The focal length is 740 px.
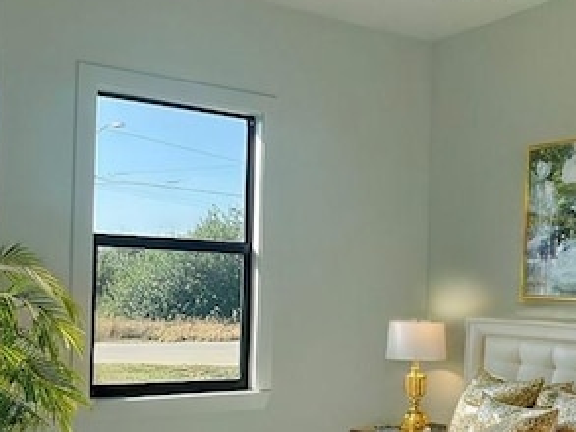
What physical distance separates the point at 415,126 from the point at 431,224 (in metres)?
0.66

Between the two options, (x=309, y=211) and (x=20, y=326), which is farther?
(x=309, y=211)

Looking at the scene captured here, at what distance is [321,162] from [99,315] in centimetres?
155

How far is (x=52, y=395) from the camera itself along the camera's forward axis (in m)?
3.28

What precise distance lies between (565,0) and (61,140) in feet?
8.94

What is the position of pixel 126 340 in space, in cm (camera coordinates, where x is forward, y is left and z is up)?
(409, 84, -67)

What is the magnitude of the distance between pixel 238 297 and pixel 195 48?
140 centimetres

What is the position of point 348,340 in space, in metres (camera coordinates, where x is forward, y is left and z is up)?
(4.57, -0.38, -0.78)

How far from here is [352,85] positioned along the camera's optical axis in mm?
4703

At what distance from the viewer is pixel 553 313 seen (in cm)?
385

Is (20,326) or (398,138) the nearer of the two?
(20,326)

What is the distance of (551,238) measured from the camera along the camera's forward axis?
390cm

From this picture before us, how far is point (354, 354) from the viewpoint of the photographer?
4.59 meters

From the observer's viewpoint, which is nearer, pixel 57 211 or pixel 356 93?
pixel 57 211

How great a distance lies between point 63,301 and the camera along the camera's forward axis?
3.47m

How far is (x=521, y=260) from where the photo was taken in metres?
4.10

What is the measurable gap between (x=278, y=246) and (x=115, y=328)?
1.01m

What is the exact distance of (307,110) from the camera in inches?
179

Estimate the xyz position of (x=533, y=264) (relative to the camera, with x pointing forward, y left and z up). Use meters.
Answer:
(4.01, -1.37, -0.27)

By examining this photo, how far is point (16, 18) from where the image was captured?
387 cm

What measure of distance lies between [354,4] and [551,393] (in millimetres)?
2433
